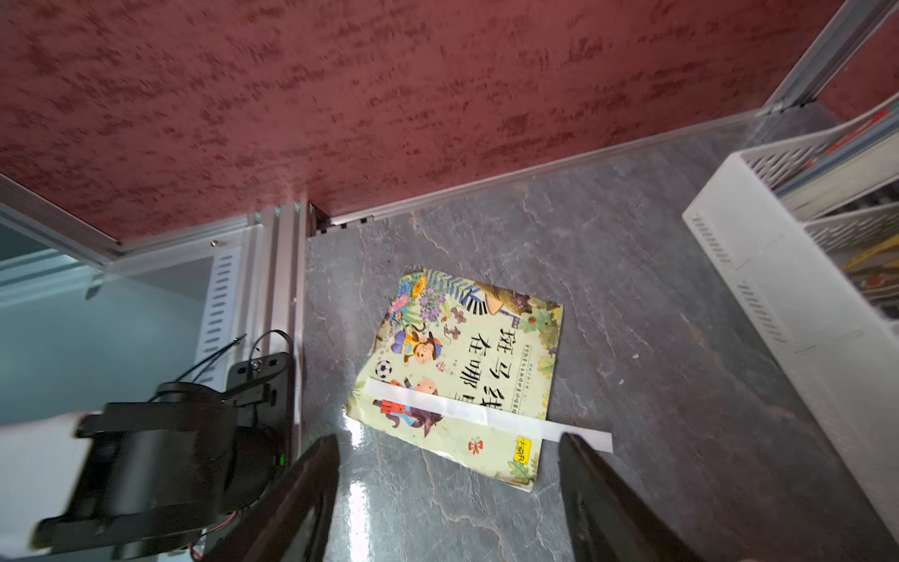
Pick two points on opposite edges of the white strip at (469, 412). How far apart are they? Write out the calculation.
True size ≈ 23.2 cm
Opposite edges: (364, 388), (612, 445)
Size in the image = √((612 - 364)² + (445 - 388)²) = 254 px
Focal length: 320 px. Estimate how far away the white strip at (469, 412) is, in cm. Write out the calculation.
Depth = focal length · true size / size in the image = 320 · 23.2 / 254 = 29.2 cm
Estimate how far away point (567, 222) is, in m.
0.383
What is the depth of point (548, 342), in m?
0.319
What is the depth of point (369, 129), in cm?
38.6
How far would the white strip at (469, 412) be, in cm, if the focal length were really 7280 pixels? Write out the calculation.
Depth = focal length · true size / size in the image = 7280 · 23.2 / 254 = 664.9 cm
